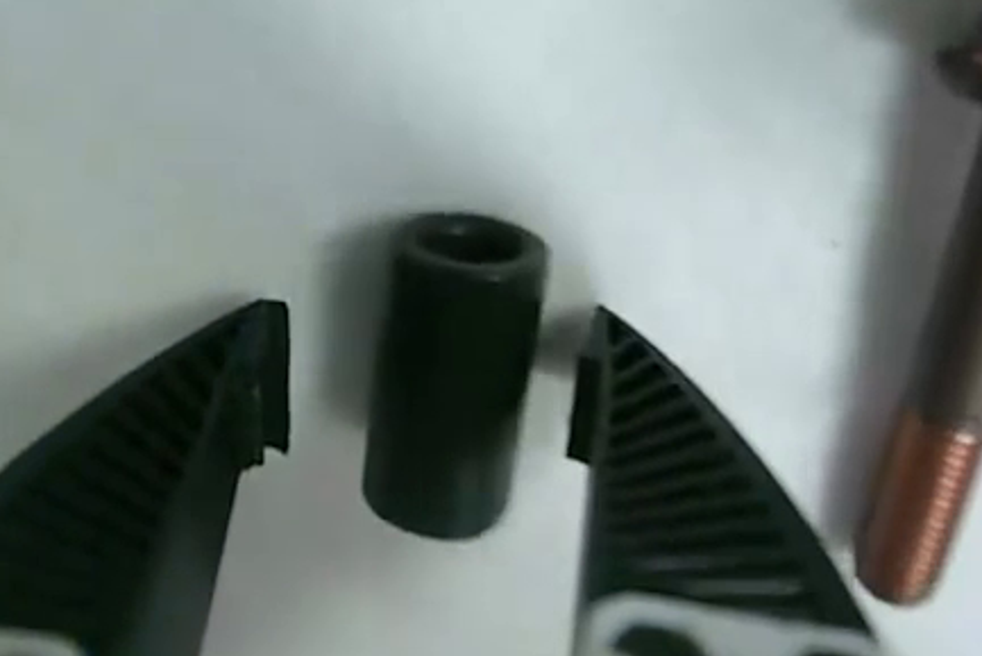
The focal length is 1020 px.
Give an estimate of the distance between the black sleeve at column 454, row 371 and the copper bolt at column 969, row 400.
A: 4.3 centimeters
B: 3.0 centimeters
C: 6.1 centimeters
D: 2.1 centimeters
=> C
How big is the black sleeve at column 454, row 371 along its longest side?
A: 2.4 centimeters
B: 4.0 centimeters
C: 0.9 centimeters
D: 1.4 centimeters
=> B
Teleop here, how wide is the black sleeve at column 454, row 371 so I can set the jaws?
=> 1.8 centimeters
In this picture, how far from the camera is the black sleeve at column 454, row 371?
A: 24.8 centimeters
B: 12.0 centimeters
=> B
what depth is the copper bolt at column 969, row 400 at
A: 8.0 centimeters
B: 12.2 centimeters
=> B
